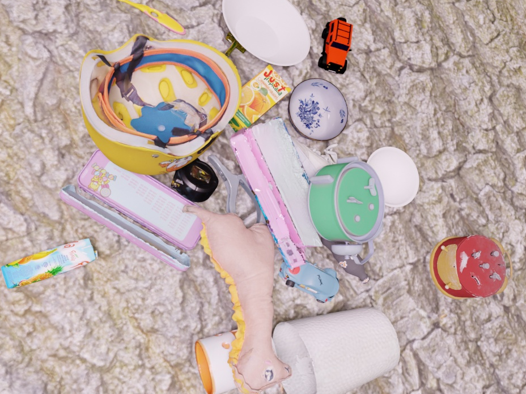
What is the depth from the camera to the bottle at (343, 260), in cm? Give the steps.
Edges: (321, 238), (367, 281)
Physical span parallel to the image plane ~ 10.9 cm
Apparent span = sqrt((367 - 321)**2 + (281 - 238)**2) = 63 px
Focal length ~ 520 px
Depth = focal length * physical span / apparent span = 520 * 10.9 / 63 = 90.0 cm
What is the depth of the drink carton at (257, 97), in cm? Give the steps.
Edges: (229, 123), (282, 79)
Physical span parallel to the image plane ~ 12.0 cm
Apparent span = sqrt((282 - 229)**2 + (123 - 79)**2) = 69 px
Depth = focal length * physical span / apparent span = 520 * 12.0 / 69 = 90.4 cm
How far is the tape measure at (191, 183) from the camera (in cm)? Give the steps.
Edges: (176, 170), (210, 195)
Physical span parallel to the image plane ~ 6.8 cm
Apparent span = sqrt((210 - 176)**2 + (195 - 170)**2) = 42 px
Depth = focal length * physical span / apparent span = 520 * 6.8 / 42 = 84.2 cm
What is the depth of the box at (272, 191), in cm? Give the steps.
Edges: (241, 129), (302, 265)
Physical span parallel to the image plane ~ 23.4 cm
Apparent span = sqrt((302 - 241)**2 + (265 - 129)**2) = 149 px
Depth = focal length * physical span / apparent span = 520 * 23.4 / 149 = 81.7 cm
